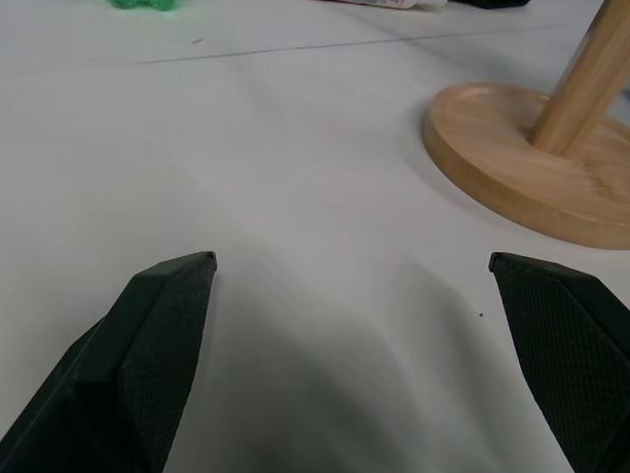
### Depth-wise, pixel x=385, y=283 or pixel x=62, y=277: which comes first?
Pixel x=62, y=277

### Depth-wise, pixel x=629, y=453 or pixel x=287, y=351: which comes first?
Pixel x=629, y=453

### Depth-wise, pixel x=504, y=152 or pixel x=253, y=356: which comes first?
Pixel x=253, y=356

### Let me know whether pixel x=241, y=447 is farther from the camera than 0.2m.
No

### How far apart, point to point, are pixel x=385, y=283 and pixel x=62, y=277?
0.096m

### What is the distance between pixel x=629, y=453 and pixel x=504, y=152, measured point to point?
0.151m

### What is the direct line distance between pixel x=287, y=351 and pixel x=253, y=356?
0.009m

